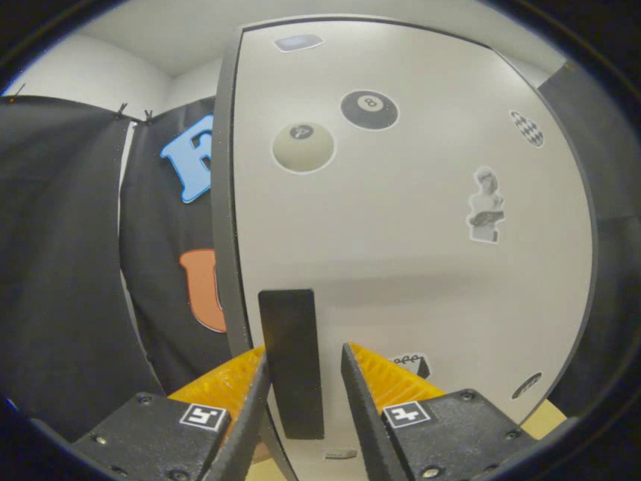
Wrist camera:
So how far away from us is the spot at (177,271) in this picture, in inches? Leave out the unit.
31.0

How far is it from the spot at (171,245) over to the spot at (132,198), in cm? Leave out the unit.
34.4

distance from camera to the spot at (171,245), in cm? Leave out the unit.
79.3

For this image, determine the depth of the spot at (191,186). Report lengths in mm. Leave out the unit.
793

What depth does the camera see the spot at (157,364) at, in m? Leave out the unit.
0.763

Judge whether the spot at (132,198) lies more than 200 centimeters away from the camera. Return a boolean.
False

